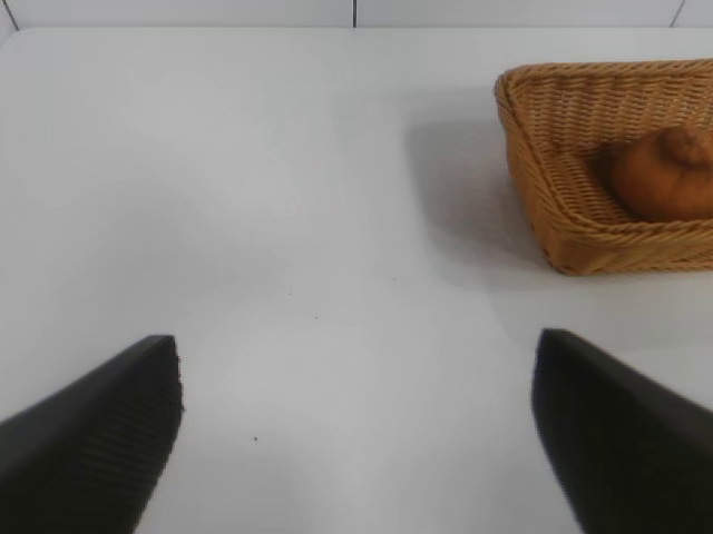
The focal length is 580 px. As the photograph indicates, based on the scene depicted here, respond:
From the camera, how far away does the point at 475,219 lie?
0.498m

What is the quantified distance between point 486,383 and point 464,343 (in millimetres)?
34

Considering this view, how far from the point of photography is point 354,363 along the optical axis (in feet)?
1.317

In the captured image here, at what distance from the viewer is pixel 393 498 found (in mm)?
346

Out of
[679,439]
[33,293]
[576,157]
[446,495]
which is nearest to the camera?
[679,439]

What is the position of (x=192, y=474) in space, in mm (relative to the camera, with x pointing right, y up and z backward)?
(-105, -136, -351)

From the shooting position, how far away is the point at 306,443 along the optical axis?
0.365m

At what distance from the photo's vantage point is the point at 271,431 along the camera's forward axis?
14.52 inches

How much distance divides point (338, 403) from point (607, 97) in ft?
1.207

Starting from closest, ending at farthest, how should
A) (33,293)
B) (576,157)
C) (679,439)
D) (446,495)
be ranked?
(679,439), (446,495), (33,293), (576,157)

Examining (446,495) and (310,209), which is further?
(310,209)

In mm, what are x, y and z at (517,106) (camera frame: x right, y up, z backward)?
(123, 119, -467)

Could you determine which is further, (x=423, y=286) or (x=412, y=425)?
(x=423, y=286)

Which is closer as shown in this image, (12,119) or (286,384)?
(286,384)

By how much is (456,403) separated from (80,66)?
1.787 ft

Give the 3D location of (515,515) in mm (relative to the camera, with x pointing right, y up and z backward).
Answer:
(89, -157, -343)

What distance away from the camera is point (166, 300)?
427mm

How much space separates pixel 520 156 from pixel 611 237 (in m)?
0.097

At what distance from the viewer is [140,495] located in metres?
0.104

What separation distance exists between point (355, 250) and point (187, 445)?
0.635 feet

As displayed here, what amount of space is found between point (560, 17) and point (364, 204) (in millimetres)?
432

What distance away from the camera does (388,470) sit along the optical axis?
35.7 cm

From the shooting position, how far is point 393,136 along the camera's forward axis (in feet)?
1.884
